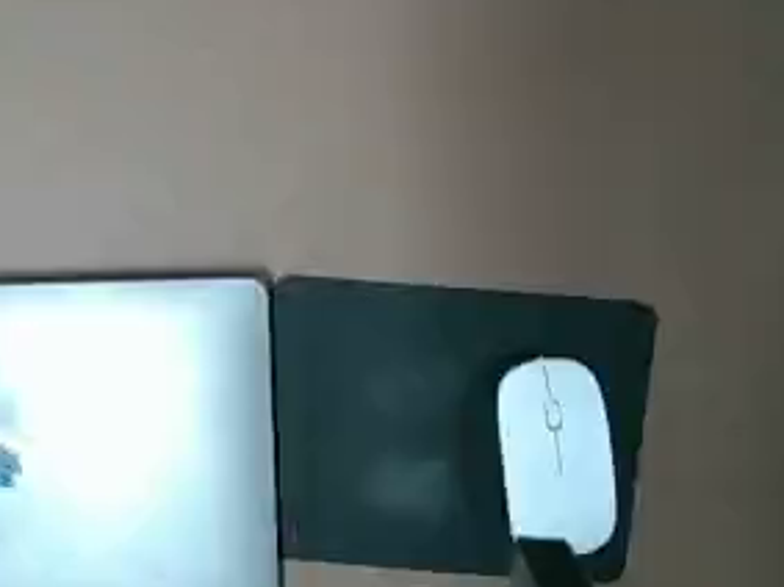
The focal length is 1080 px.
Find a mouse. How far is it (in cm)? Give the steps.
Location: (560, 480)
Edge pixels: (502, 462), (609, 450)
Size in the image = √((609 - 502)² + (462 - 450)²) = 108 px
Actual size ≈ 5.7 cm
Distance from the camera = focal length · actual size / size in the image = 1080 · 5.7 / 108 = 57.0 cm
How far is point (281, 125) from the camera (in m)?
0.575
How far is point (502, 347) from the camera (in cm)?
58.5
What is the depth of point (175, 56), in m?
0.572
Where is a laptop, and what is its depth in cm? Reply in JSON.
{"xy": [48, 449], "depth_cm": 59.4}
